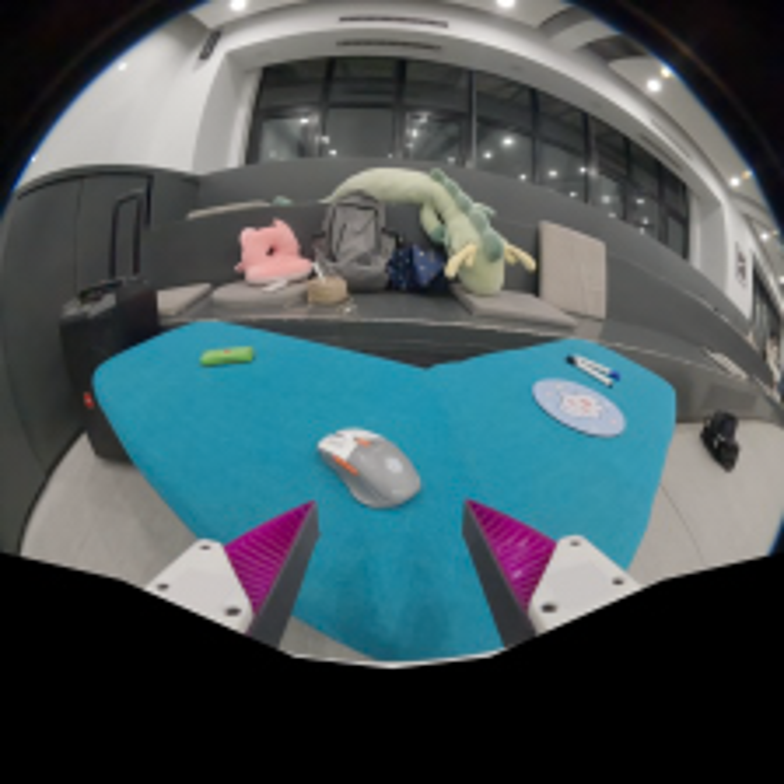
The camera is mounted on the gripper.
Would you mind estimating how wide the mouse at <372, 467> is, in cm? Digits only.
6.1
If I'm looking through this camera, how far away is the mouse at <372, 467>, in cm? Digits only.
29.4
